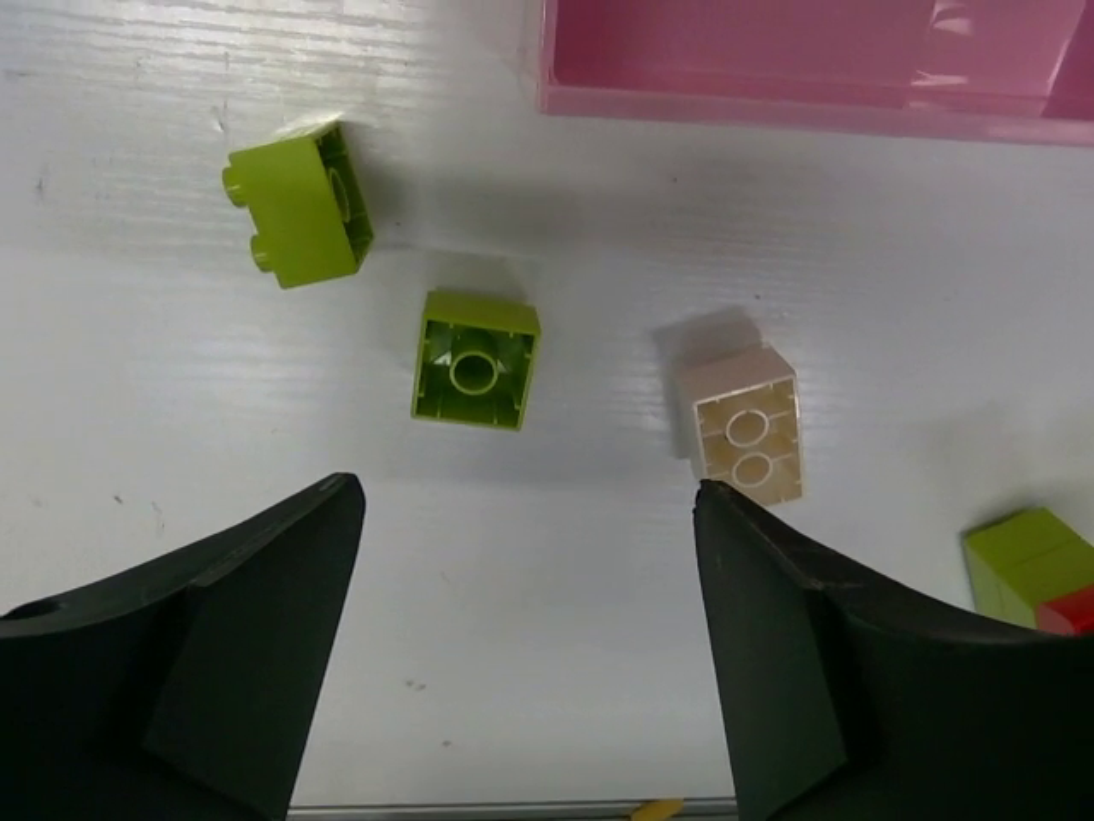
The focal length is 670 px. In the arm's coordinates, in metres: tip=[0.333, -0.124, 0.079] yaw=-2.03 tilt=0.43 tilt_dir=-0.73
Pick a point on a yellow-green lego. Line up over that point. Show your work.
Yellow-green lego: at (298, 189)
Going straight down, the gripper lands at: (507, 399)
Offset right in the picture: about -0.046 m
Offset up in the picture: about 0.060 m
Picture right, in the arm's axes = (cos(yaw), sin(yaw)) = (cos(-2.03), sin(-2.03)) = (-0.443, -0.896)
Picture up, in the arm's axes = (-sin(yaw), cos(yaw)) = (0.896, -0.443)
Move = offset right * picture right + offset up * picture up = -0.046 * (-0.443, -0.896) + 0.060 * (0.896, -0.443) = (0.074, 0.015) m
New position = tip + move = (0.333, -0.124) + (0.074, 0.015) = (0.407, -0.109) m
Length of the move = sqrt(0.074^2 + 0.015^2) = 0.076 m
Lined up to begin with (within 0.02 m)? 0.076 >= 0.02, so no
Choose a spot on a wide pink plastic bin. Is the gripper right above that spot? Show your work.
Wide pink plastic bin: at (970, 69)
Going straight down, the gripper lands at: (507, 399)
Offset right in the picture: about 0.124 m
Offset up in the picture: about 0.085 m
Picture right, in the arm's axes = (cos(yaw), sin(yaw)) = (cos(-2.03), sin(-2.03)) = (-0.443, -0.896)
Picture up, in the arm's axes = (-sin(yaw), cos(yaw)) = (0.896, -0.443)
Move = offset right * picture right + offset up * picture up = 0.124 * (-0.443, -0.896) + 0.085 * (0.896, -0.443) = (0.021, -0.149) m
New position = tip + move = (0.333, -0.124) + (0.021, -0.149) = (0.354, -0.273) m
Length of the move = sqrt(0.021^2 + (-0.149)^2) = 0.150 m
Lined up (within 0.02 m)? 0.150 >= 0.02, so no
